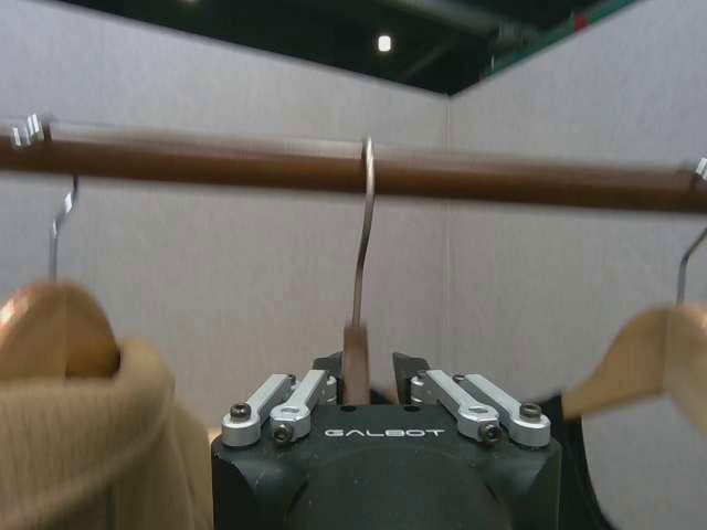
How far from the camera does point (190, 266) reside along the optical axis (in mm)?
844

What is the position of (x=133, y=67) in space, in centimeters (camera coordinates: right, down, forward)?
(-39.2, -36.4, 78.3)

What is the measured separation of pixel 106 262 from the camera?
0.786 m

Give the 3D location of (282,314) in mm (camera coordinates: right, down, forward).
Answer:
(-139, 101, 923)

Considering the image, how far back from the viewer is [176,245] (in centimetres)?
83.2

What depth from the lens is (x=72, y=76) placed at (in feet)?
2.452

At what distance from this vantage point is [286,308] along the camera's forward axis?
0.926 metres

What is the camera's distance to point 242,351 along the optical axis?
0.894m

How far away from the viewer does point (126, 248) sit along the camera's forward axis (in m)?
0.798

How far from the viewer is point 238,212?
0.876 m

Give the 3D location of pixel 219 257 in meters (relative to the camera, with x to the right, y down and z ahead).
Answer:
(-0.256, -0.018, 0.864)

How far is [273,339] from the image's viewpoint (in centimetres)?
91.7
